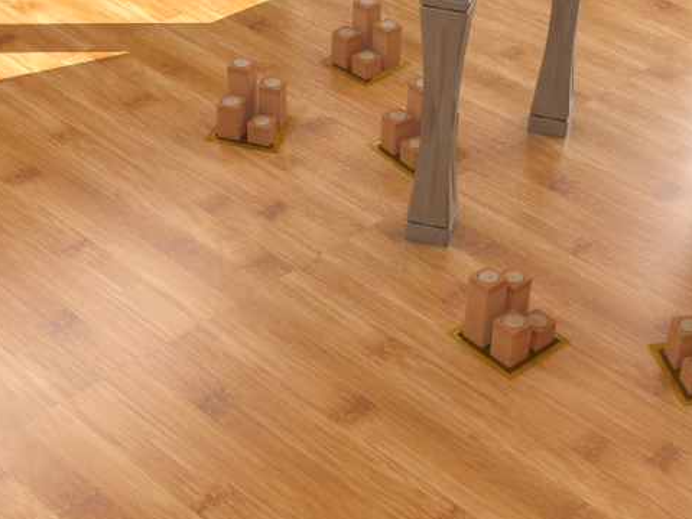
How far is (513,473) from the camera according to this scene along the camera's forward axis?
179 centimetres

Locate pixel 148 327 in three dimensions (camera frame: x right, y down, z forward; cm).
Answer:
(-31, 11, 202)

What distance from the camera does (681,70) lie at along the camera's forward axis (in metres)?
2.73

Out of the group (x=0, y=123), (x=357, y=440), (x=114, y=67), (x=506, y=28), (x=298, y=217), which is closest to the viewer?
(x=357, y=440)

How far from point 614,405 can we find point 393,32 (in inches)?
41.5

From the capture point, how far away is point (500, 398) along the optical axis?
191 centimetres

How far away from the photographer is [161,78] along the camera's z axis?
2.63 metres

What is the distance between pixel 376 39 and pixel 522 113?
35cm

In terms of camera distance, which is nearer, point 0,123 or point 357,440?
point 357,440

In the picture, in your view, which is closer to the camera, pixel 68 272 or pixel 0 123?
pixel 68 272

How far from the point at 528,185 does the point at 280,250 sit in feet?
1.62

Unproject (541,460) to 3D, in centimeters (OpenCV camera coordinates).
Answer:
(28, 29, 181)

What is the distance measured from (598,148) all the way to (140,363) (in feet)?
3.35

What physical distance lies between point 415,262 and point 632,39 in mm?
976

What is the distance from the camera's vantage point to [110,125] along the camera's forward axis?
98.0 inches

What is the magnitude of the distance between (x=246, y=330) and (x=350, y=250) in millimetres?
267

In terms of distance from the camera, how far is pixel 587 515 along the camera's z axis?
173 cm

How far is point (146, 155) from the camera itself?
94.8 inches

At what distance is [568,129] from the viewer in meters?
2.51

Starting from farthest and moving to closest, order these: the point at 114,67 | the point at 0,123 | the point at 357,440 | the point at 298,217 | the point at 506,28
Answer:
the point at 506,28, the point at 114,67, the point at 0,123, the point at 298,217, the point at 357,440

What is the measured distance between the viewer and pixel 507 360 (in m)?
1.95

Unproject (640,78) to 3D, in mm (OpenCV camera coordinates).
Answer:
(625, -383, 2693)

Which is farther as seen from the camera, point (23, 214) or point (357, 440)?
point (23, 214)
